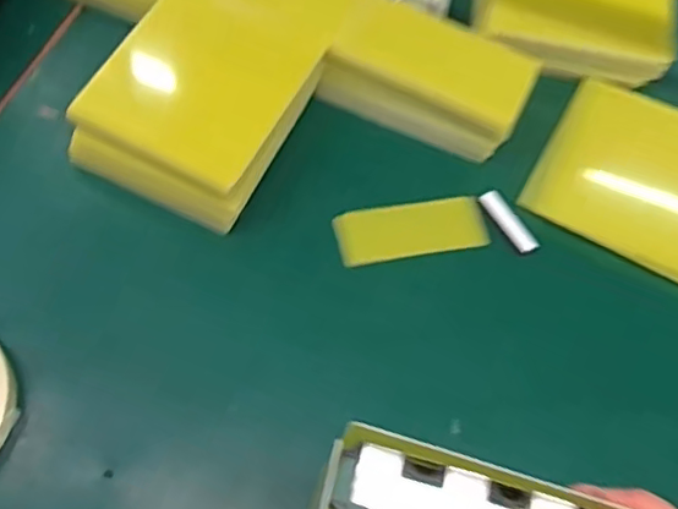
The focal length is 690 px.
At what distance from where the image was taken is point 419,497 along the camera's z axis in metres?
0.28

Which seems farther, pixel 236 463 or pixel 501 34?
pixel 501 34

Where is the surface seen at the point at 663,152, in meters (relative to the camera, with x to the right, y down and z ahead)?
(0.237, -0.076, 0.544)

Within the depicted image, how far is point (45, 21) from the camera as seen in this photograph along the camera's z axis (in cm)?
56.0

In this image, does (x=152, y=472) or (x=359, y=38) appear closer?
(x=152, y=472)

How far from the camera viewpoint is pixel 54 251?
471 millimetres

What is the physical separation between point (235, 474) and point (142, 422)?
6.6 centimetres

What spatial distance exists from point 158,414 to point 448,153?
28.9 cm

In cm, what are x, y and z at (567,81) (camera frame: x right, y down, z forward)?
(17.9, -13.9, 57.7)

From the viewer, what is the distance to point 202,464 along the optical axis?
1.355 feet

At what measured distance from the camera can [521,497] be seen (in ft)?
0.95

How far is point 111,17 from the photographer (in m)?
0.58

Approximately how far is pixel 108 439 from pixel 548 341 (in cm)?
29.0

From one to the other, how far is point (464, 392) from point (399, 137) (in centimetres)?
20.1

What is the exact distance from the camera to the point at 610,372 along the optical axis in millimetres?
469

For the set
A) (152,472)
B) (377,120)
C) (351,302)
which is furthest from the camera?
(377,120)

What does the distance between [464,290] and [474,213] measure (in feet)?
0.20

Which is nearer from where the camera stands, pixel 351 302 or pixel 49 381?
pixel 49 381

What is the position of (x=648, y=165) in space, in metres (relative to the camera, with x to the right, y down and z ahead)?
(0.223, -0.066, 0.537)

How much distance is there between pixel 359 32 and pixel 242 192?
154 millimetres

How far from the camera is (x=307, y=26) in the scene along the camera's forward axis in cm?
51.3

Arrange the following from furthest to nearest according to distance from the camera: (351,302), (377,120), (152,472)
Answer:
(377,120), (351,302), (152,472)

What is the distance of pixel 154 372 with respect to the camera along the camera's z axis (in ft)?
1.43
